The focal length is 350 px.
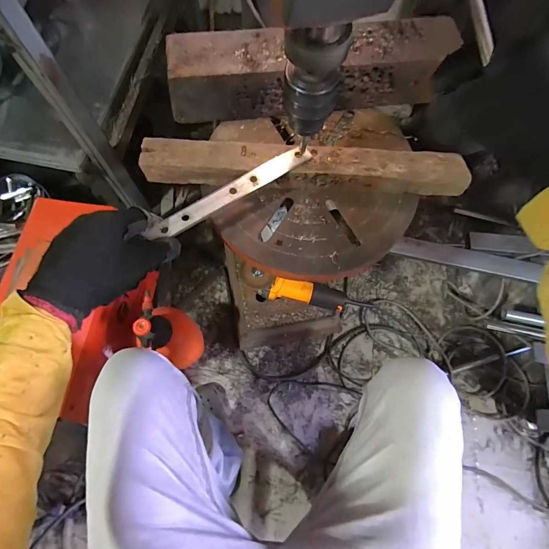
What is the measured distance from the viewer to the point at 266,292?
886mm

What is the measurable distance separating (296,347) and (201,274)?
36.6cm

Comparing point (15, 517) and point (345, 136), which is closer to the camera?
point (15, 517)

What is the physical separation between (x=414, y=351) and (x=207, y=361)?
1.955 feet

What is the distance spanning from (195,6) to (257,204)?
3.194ft

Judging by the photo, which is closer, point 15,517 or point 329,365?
point 15,517

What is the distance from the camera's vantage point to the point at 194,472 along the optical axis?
18.33 inches

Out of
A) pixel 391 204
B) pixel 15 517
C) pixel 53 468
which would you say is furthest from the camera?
pixel 53 468

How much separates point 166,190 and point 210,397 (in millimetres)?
685

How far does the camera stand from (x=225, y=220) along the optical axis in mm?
485

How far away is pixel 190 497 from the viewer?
0.432 m

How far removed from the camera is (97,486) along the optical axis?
43.2 cm

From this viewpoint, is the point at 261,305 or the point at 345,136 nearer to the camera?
the point at 345,136

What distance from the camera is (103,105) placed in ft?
2.659

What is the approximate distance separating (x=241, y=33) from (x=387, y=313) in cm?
82.2

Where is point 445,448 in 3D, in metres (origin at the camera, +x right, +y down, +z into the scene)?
(0.230, 0.235, 0.471)

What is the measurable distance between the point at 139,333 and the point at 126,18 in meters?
1.160

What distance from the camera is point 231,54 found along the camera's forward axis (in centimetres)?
46.6

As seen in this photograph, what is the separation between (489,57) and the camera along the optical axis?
29.0cm

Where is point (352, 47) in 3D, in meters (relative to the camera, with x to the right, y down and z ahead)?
(0.109, -0.315, 0.484)

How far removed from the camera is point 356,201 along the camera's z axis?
0.496 meters

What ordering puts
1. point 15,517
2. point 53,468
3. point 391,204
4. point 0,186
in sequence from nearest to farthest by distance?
1. point 15,517
2. point 391,204
3. point 53,468
4. point 0,186

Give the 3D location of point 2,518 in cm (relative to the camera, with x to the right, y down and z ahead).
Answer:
(-21.1, 18.9, 27.0)
